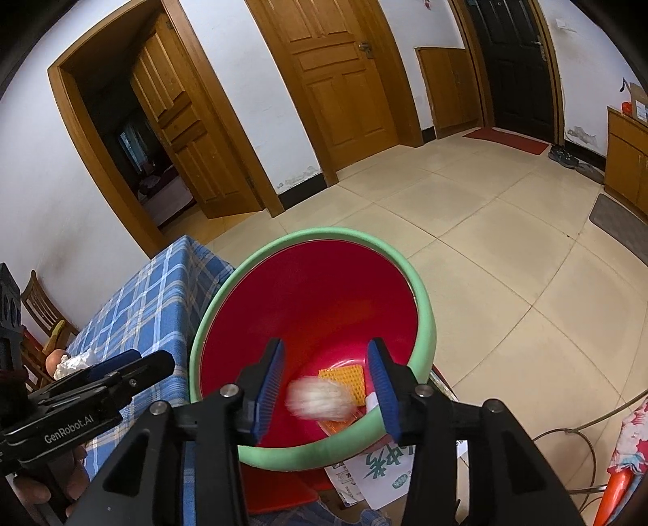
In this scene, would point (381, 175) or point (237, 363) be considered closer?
point (237, 363)

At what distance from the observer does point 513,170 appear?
1151mm

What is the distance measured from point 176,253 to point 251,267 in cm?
19.1

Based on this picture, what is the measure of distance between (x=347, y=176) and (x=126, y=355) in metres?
1.83

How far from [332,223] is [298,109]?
0.81 m

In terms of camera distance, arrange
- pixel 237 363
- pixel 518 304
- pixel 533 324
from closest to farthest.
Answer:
pixel 237 363
pixel 533 324
pixel 518 304

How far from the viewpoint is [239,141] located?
1.27 m

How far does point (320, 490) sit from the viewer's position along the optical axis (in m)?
0.27

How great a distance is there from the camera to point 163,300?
0.930 ft

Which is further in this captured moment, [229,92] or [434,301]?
[229,92]

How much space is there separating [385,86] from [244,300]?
7.073 feet

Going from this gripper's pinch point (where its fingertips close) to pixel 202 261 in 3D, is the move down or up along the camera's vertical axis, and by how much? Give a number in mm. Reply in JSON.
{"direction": "up", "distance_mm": 76}

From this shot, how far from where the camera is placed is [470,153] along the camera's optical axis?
145.5 cm

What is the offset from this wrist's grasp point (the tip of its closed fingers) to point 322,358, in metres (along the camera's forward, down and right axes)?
(0.296, 0.099, -0.005)

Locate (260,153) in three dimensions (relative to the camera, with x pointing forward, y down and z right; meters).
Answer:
(1.375, -0.798, -0.403)

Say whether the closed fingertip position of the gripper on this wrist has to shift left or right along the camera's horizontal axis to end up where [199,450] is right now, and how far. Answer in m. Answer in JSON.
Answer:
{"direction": "left", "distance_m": 0.035}

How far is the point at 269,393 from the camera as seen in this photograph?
8.7 cm

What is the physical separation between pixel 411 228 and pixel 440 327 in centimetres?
54.7

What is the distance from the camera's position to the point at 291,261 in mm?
306

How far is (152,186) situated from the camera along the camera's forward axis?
9.466ft

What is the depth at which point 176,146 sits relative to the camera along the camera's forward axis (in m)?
1.61

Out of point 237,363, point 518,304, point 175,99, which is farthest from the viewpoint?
point 175,99

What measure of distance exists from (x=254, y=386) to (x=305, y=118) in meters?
1.68

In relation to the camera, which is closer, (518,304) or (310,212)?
(518,304)

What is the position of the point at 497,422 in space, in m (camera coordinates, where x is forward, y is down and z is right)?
(0.057, 0.046, 0.057)

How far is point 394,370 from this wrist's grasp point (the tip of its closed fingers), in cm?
4.6

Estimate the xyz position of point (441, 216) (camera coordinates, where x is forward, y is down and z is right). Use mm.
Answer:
(1079, -314, 564)
